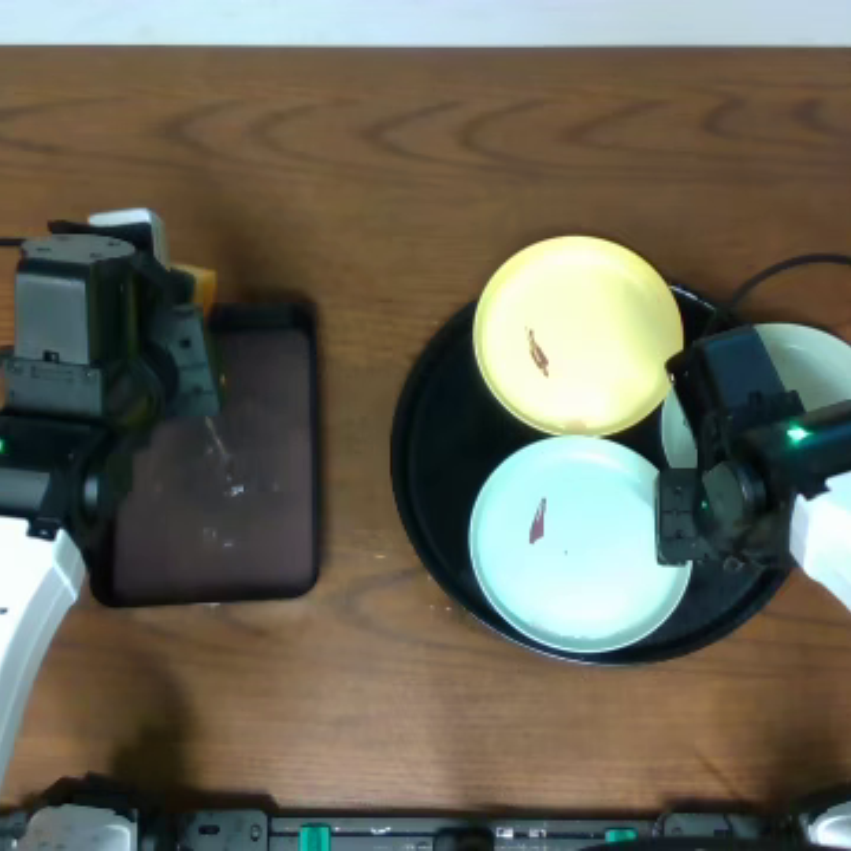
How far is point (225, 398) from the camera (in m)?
0.676
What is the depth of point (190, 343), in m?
0.662
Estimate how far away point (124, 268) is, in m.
0.553
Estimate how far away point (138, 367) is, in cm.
61.7
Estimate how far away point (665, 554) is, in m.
0.747
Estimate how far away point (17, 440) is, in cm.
51.2
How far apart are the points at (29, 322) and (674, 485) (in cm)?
44.9
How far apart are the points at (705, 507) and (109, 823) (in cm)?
42.8
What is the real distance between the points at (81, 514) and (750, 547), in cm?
42.4
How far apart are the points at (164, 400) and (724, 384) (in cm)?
33.4
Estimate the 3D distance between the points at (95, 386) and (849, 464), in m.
0.387
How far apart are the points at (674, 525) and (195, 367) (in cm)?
34.6
